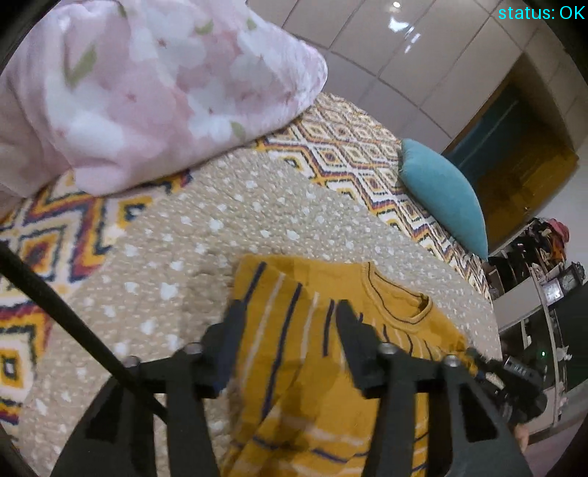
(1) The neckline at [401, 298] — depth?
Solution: From where the picture was taken, the neckline at [401, 298] is about 305 mm away.
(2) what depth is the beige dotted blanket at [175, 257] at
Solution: The photo places the beige dotted blanket at [175, 257] at a depth of 203 mm.
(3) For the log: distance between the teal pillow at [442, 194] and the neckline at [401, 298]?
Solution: Taking depth into account, the teal pillow at [442, 194] and the neckline at [401, 298] are 412 mm apart.
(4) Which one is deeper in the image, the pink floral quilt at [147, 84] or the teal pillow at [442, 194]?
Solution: Between the pink floral quilt at [147, 84] and the teal pillow at [442, 194], the one that lies farther from the camera is the teal pillow.
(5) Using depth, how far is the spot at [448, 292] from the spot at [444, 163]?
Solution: The straight-line distance between the spot at [448, 292] and the spot at [444, 163] is 452 mm.
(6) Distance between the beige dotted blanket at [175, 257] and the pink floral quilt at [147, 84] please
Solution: A straight line from the beige dotted blanket at [175, 257] to the pink floral quilt at [147, 84] would be 188 mm long.
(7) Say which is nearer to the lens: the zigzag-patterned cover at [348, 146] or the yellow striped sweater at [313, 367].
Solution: Looking at the zigzag-patterned cover at [348, 146] and the yellow striped sweater at [313, 367], the camera sits closer to the yellow striped sweater.
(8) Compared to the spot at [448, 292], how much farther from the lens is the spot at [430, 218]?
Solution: The distance from the camera to the spot at [430, 218] exceeds that to the spot at [448, 292] by 188 mm.
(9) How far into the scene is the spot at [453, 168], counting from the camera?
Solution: The z-distance from the camera to the spot at [453, 168] is 593 mm.
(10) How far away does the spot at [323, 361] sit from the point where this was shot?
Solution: Relative to the camera, the spot at [323, 361] sits at a depth of 186 mm.
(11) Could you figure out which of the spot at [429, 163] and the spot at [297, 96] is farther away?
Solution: As for the spot at [429, 163] and the spot at [297, 96], the farther away is the spot at [429, 163].
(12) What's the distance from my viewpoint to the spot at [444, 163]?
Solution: The range from the camera to the spot at [444, 163] is 585 mm.
